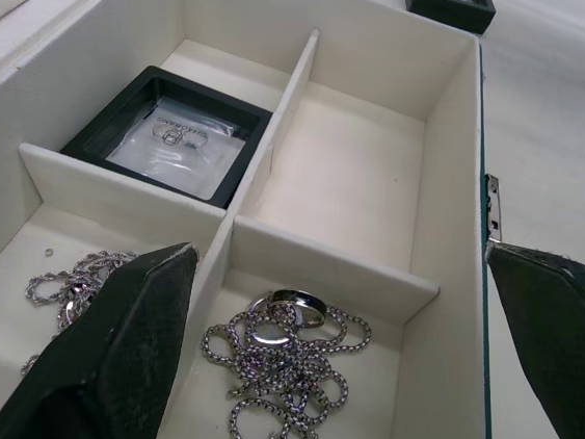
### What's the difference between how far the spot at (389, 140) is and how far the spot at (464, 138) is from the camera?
6 cm.

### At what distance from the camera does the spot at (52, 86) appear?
15 cm.

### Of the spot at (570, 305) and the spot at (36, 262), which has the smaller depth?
The spot at (570, 305).

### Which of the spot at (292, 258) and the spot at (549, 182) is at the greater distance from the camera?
The spot at (549, 182).

